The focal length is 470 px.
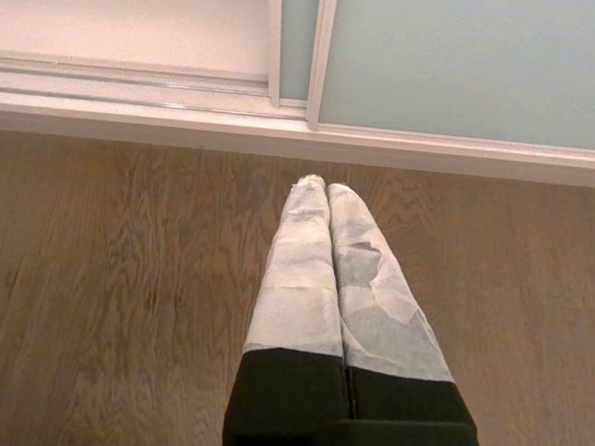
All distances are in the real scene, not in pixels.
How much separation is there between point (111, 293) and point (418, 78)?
54.7cm

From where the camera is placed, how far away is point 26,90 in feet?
2.47

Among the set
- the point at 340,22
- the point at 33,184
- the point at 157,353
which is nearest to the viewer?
the point at 340,22

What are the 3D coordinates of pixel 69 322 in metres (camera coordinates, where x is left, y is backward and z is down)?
(0.341, -0.681, 0.149)

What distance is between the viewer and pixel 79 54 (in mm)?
777

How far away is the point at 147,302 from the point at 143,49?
43.2cm

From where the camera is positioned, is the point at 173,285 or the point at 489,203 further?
the point at 489,203

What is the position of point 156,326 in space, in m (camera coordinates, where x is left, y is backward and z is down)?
(0.211, -0.689, 0.155)

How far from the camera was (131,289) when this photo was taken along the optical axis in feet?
2.32

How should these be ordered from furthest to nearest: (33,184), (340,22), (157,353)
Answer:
(33,184)
(157,353)
(340,22)

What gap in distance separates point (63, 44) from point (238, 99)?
0.32m

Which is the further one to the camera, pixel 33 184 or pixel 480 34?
pixel 33 184

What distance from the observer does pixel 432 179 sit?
825 millimetres

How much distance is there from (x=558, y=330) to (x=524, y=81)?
393mm

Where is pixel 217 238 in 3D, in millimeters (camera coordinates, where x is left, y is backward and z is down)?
(129, -751, 24)

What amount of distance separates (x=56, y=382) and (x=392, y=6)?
2.179ft

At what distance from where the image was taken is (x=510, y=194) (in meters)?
0.83

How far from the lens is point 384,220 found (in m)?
0.79

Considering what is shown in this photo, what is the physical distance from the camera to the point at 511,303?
2.477 ft

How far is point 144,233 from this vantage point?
74.5cm

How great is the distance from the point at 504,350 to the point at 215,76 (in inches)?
25.29

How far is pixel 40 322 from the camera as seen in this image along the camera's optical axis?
0.68m

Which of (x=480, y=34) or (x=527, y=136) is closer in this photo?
(x=480, y=34)
